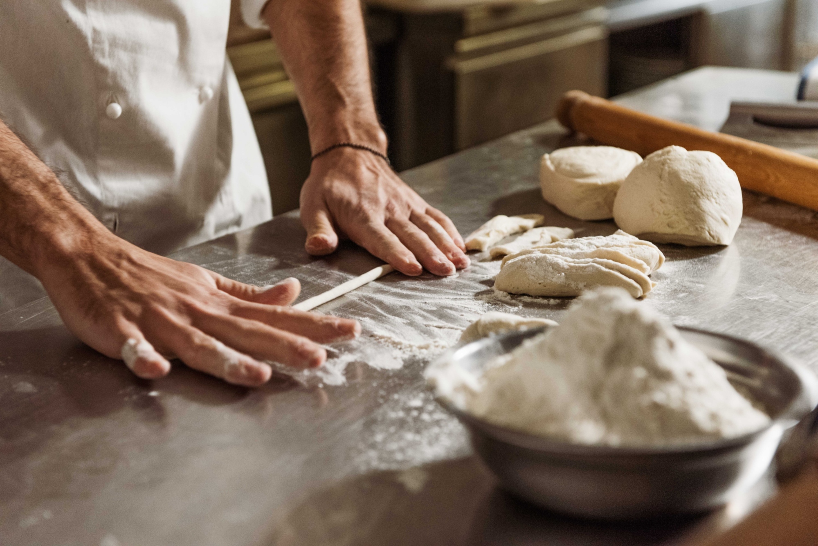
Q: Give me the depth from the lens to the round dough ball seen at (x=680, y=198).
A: approximately 87.7 cm
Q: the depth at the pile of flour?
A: approximately 58.3 cm
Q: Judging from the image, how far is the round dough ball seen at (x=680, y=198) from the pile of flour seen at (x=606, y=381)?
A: approximately 33.4 cm
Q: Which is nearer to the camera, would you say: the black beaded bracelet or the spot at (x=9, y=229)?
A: the spot at (x=9, y=229)
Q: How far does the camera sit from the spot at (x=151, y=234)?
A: approximately 101.0 cm
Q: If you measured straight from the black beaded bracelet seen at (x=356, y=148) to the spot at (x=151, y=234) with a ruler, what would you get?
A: approximately 19.7 cm
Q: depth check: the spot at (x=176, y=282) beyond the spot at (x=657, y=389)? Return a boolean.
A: true
